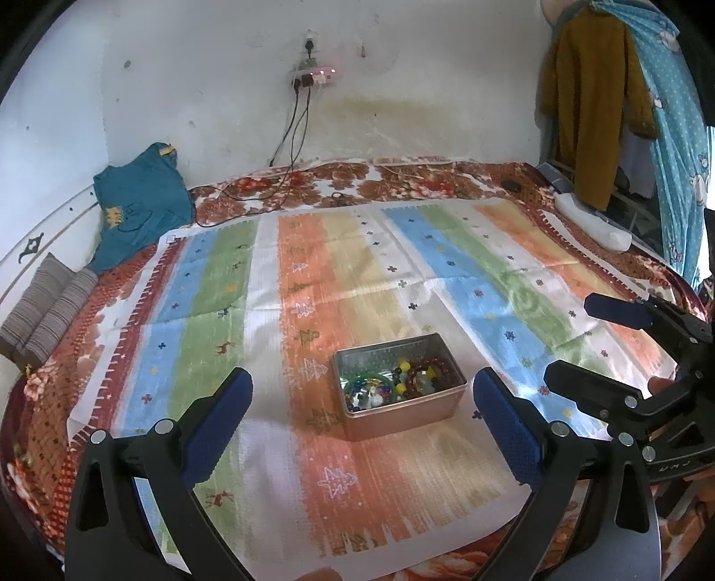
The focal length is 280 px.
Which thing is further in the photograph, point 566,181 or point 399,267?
point 566,181

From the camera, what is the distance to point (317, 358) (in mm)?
384

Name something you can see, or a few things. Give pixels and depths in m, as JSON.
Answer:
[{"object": "teal garment", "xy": [134, 205], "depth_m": 0.672}, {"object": "bed", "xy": [402, 178], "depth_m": 0.962}, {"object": "cloth", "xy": [313, 277], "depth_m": 0.536}, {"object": "tin", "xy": [400, 386], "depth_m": 0.333}]

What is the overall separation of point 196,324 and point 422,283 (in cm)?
42.7

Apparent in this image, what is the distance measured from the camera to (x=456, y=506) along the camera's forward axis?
8.15 inches

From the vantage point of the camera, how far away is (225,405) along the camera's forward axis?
0.085 m

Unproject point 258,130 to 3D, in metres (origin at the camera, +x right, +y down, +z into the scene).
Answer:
(-0.400, -0.634, 0.868)

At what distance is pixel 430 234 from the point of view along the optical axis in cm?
68.7

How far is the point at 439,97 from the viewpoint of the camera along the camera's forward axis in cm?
89.3

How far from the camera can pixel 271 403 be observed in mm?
314

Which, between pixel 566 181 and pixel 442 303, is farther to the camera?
pixel 566 181

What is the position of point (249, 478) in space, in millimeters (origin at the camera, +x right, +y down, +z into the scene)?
(-122, 200, 230)

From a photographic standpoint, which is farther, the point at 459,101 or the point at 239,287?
the point at 459,101

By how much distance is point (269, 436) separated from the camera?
10.88 inches

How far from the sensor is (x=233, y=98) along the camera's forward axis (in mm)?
756

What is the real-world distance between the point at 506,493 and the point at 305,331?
36.2cm

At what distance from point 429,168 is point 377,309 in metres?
0.809

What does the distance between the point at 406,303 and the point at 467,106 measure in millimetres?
1021
